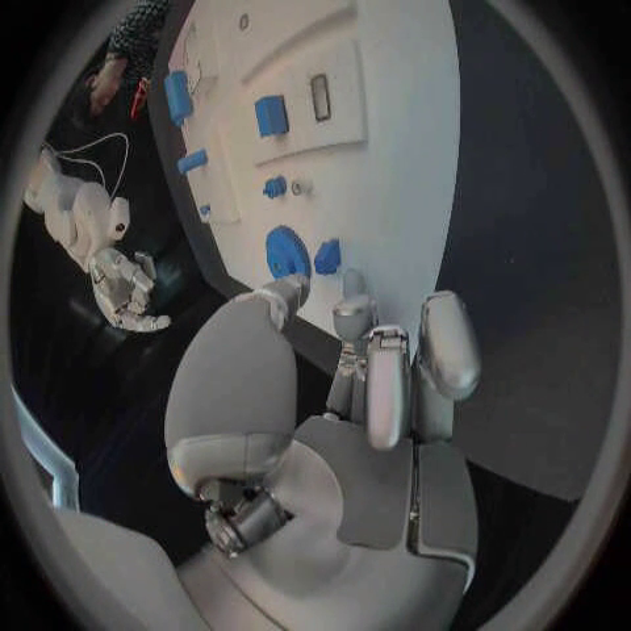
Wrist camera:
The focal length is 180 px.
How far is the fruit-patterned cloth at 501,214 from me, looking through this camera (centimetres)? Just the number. no fruit-patterned cloth visible
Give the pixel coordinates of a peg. 326,257
